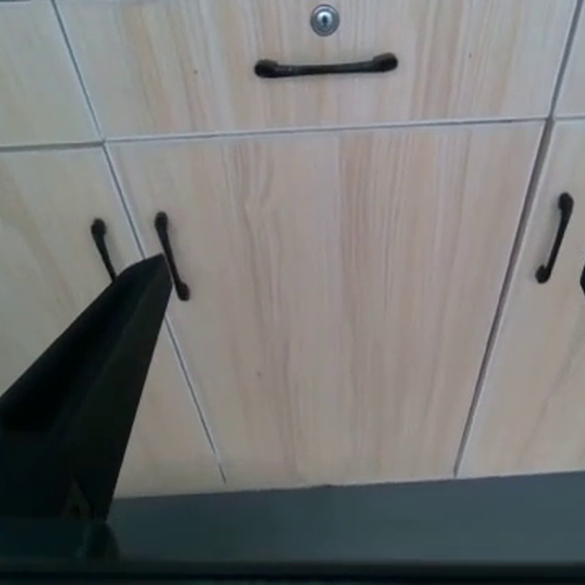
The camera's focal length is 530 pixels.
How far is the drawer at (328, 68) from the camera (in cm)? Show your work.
Physical size ≈ 44.1 cm
Endpoints: (82, 68), (556, 68)
Apparent size = 556 - 82 = 474 px
Distance = focal length × physical size / apparent size = 530 × 44.1 / 474 = 49.3 cm
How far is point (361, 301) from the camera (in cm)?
72.9
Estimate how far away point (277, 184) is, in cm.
57.7
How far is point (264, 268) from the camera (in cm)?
66.9
